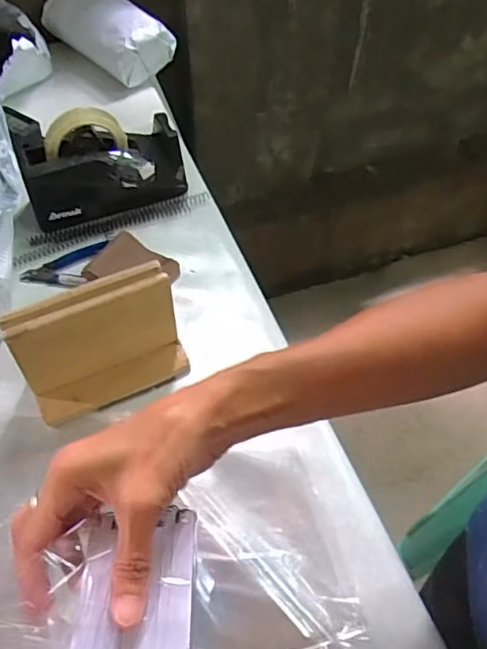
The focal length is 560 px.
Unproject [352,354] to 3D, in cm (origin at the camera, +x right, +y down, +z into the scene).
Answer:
(6.4, 1.7, 33.6)

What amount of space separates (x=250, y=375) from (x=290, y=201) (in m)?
1.344

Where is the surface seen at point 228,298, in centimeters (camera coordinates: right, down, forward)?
(-1.8, -3.1, 65.4)

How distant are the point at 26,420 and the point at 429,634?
1.325 ft

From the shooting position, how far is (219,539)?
486mm

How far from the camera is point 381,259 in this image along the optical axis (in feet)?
6.112

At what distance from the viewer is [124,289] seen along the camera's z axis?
51.3cm

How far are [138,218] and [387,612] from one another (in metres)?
0.524

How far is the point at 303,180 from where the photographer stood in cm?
160.4

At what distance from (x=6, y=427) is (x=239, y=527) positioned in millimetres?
249

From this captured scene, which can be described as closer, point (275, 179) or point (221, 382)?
point (221, 382)

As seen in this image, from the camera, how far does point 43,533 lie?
28.4cm

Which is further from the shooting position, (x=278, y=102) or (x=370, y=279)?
(x=370, y=279)

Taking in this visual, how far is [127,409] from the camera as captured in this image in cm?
55.5

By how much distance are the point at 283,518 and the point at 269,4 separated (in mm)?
1150

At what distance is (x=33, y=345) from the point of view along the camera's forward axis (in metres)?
0.497

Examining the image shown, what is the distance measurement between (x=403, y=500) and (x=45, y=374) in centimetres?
116.1

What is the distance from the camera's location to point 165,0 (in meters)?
1.081

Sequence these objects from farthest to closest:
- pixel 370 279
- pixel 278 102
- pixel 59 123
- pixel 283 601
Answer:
pixel 370 279
pixel 278 102
pixel 59 123
pixel 283 601

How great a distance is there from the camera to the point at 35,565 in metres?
0.284

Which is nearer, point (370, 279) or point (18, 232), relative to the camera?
point (18, 232)

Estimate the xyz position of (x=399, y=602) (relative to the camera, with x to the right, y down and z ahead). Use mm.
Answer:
(125, 224, 464)

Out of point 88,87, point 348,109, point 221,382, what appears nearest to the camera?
point 221,382
